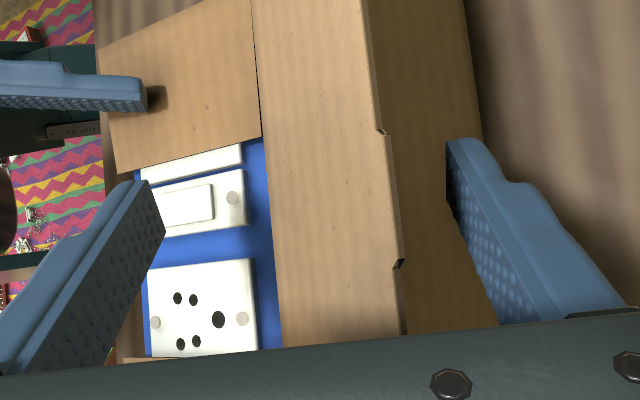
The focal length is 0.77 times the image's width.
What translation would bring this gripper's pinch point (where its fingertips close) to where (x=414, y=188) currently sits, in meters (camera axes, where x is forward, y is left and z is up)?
(0.029, -0.041, 0.001)

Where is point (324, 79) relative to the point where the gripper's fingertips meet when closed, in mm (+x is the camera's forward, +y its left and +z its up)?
(-35, -8, 25)

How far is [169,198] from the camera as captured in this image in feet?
0.696

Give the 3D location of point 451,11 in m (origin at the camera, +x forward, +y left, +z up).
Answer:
(0.206, -0.054, 0.078)

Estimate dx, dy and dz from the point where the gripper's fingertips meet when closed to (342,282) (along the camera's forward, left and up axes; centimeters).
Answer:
(-3.9, -1.2, -2.2)

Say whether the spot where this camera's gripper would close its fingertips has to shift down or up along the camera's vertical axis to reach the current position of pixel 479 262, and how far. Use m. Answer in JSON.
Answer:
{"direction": "down", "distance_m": 0.019}

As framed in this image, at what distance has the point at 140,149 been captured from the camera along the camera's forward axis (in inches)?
8.78

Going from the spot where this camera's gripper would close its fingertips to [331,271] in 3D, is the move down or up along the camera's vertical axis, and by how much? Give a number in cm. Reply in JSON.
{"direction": "down", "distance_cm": 2.1}

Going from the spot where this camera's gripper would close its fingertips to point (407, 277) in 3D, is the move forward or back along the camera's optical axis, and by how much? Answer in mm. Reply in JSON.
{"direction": "forward", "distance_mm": 21}

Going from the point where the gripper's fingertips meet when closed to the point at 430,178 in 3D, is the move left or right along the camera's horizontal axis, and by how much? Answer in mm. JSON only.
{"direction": "right", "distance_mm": 48}

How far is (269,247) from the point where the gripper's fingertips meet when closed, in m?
0.049

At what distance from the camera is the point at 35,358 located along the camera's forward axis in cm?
9.1

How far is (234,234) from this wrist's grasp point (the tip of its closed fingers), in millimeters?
61

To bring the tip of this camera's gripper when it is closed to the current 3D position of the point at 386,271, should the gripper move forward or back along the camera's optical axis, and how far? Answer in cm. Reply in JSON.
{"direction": "back", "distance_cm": 5.4}

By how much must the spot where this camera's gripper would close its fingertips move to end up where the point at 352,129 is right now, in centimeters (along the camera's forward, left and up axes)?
(-4.5, -1.4, 1.2)

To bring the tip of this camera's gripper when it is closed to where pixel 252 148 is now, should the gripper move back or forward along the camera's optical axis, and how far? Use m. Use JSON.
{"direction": "forward", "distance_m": 0.048}

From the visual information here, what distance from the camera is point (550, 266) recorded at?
9.0cm

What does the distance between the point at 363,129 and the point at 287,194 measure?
43 mm

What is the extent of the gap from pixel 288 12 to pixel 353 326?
0.275ft

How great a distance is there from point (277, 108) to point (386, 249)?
0.210 feet
